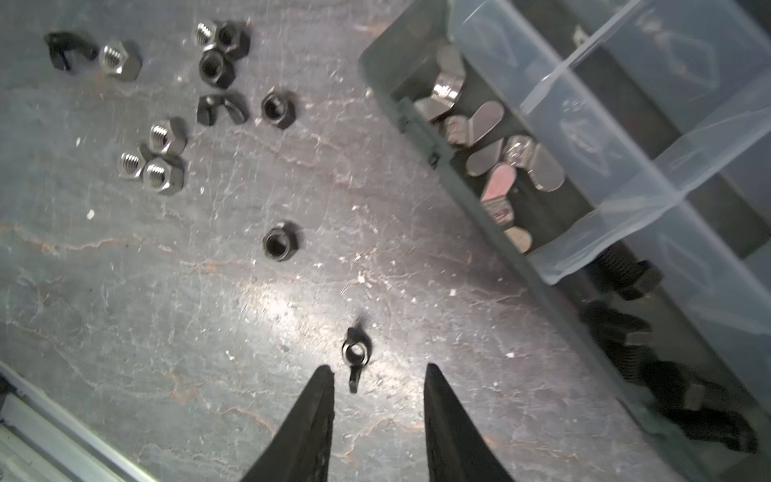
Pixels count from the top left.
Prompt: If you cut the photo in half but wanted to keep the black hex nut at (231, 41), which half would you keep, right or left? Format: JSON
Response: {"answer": "left"}

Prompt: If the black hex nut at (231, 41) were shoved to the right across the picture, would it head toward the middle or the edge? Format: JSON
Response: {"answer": "the middle"}

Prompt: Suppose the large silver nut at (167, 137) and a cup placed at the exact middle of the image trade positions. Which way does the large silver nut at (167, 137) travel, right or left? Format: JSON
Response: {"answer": "right"}

